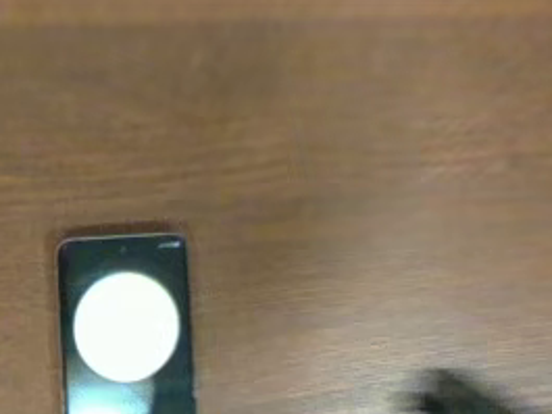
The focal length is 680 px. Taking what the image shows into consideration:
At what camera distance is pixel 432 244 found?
17.27 inches

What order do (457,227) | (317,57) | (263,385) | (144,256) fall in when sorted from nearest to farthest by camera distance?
1. (144,256)
2. (263,385)
3. (317,57)
4. (457,227)

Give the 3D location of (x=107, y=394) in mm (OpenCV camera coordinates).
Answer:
(-89, 98, 351)

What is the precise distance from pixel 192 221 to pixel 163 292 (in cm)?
4.3

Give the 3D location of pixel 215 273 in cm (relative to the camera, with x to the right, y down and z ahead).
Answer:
(-3.5, 3.7, 38.3)

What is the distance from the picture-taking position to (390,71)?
1.428ft

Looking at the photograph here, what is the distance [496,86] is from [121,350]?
293 mm

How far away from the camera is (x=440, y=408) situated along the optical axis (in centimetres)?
10.1

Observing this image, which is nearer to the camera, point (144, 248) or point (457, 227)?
point (144, 248)

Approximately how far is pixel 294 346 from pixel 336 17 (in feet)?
0.654

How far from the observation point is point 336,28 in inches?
16.63

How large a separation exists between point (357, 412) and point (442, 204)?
0.136 m

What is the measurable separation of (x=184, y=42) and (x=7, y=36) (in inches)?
3.95

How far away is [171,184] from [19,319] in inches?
4.31

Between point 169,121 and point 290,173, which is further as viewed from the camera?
point 290,173

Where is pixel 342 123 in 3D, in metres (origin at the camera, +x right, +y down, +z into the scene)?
(0.038, -0.051, 0.420)

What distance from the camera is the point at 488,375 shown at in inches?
17.62

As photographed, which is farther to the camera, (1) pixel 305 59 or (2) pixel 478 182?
(2) pixel 478 182

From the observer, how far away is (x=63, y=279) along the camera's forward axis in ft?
1.138

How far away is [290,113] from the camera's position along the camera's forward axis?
1.334ft

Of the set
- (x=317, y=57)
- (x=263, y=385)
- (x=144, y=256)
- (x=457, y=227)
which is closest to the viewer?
(x=144, y=256)

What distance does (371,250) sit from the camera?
42.2 centimetres

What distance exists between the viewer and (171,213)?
0.375 meters
